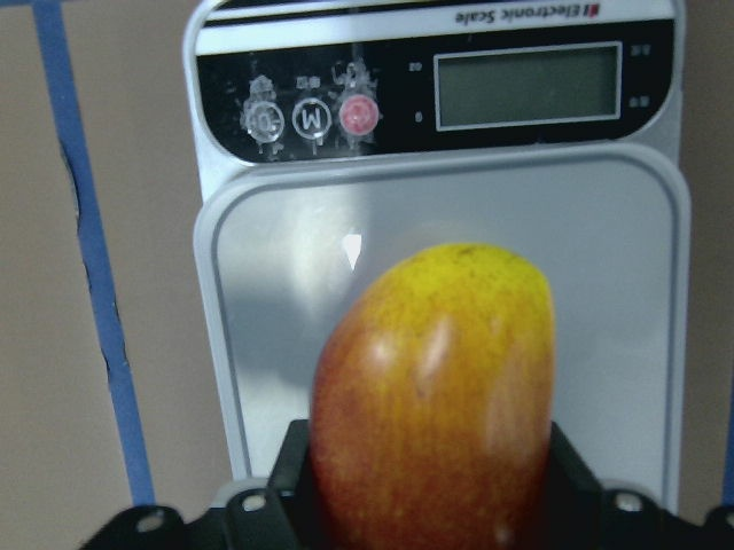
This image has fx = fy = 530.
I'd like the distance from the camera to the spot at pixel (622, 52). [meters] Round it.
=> 0.16 m.
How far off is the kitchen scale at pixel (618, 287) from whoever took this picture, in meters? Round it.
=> 0.18 m from the camera.
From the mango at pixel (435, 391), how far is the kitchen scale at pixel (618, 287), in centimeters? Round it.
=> My estimate is 9 cm.
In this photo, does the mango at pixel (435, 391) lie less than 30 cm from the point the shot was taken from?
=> yes
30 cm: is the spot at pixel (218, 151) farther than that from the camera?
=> no
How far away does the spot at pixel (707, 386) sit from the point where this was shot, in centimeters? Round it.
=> The spot at pixel (707, 386) sits about 20 cm away.
